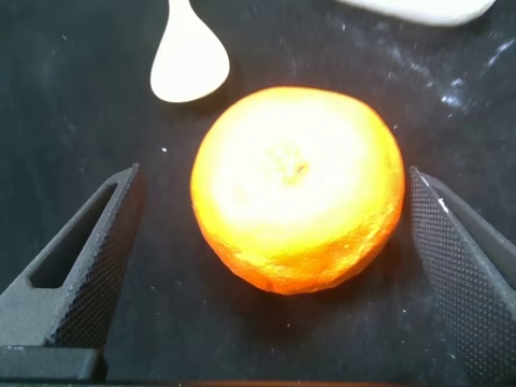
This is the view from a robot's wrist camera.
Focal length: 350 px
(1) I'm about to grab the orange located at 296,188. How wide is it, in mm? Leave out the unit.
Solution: 69
